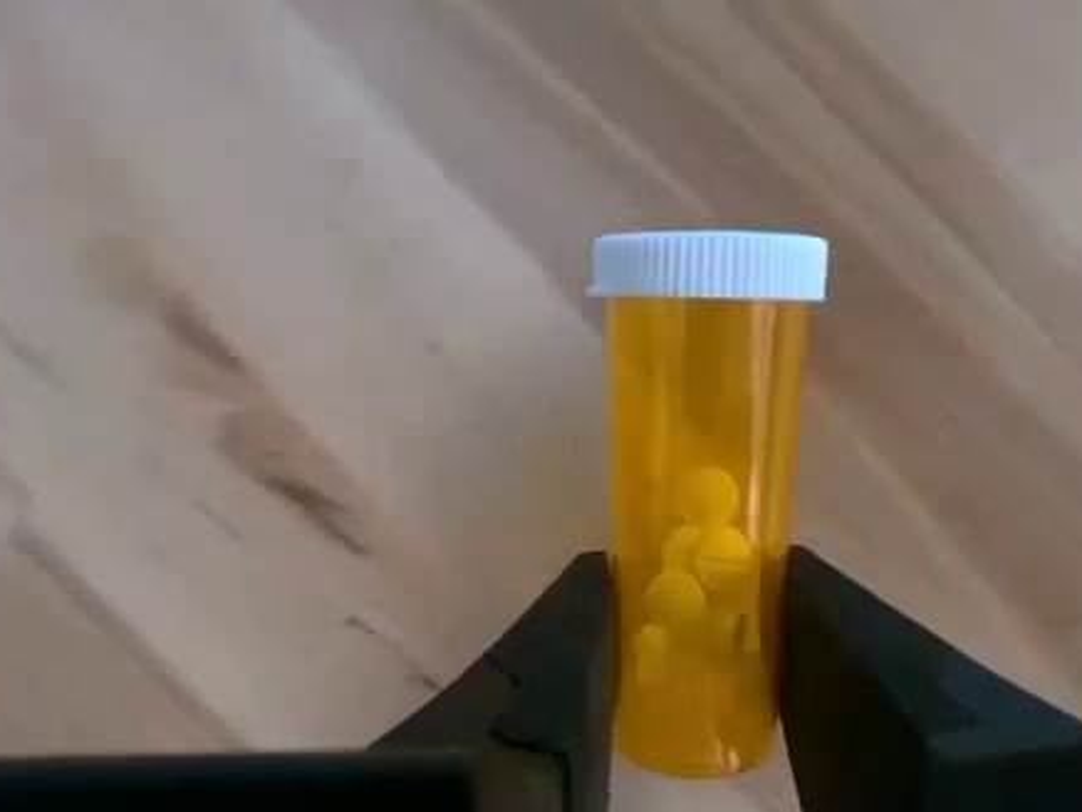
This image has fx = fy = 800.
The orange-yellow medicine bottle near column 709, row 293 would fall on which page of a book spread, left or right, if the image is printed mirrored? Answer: Left.
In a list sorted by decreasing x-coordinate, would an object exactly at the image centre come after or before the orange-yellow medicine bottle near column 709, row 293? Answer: After.
